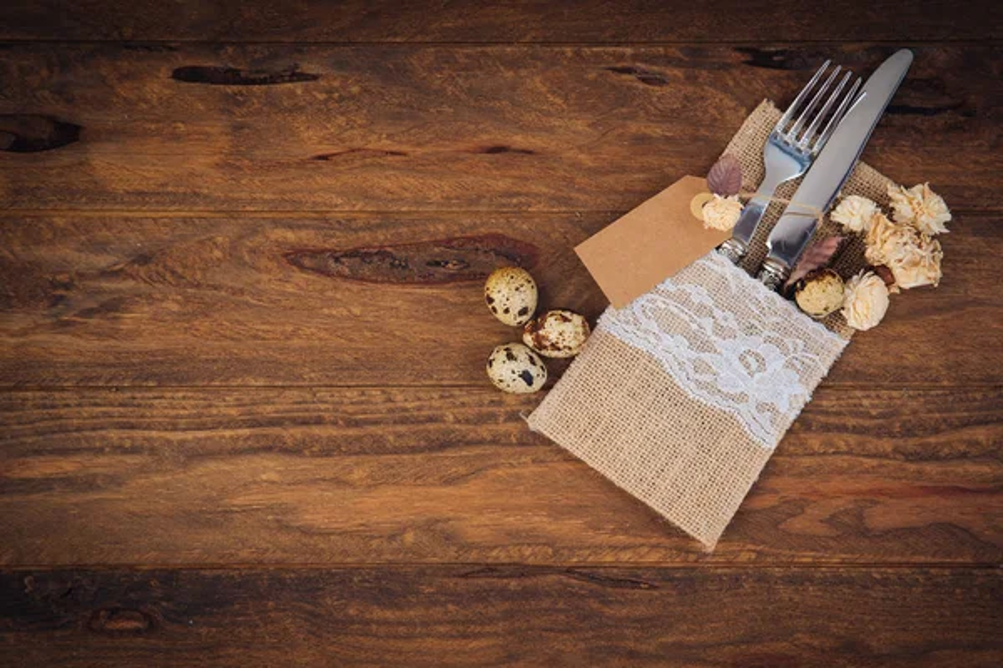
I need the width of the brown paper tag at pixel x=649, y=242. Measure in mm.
39 mm.
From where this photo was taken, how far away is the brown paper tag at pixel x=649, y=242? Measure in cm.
49.9 cm.
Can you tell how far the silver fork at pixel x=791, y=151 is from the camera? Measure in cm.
49.8 cm.
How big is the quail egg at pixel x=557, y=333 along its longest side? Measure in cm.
3.2 cm.
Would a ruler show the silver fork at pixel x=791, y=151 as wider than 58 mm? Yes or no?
No.
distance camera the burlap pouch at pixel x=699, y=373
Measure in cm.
49.0 cm.
